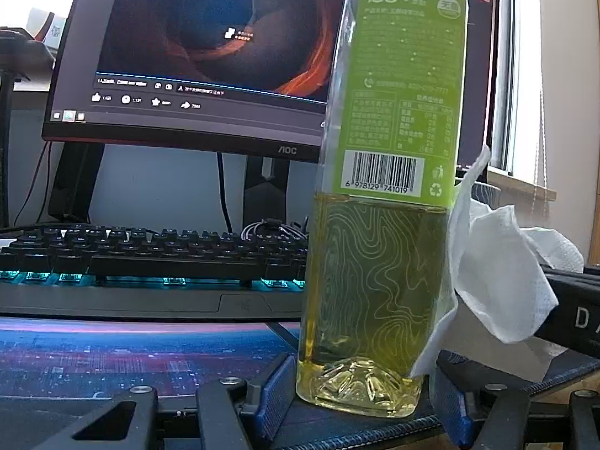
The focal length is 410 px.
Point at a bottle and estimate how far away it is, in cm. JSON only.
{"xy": [387, 164], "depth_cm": 13.4}
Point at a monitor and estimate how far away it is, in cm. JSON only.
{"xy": [200, 32], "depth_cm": 39.0}
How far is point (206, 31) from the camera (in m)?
0.392
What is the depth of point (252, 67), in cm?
43.0
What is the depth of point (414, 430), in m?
0.142
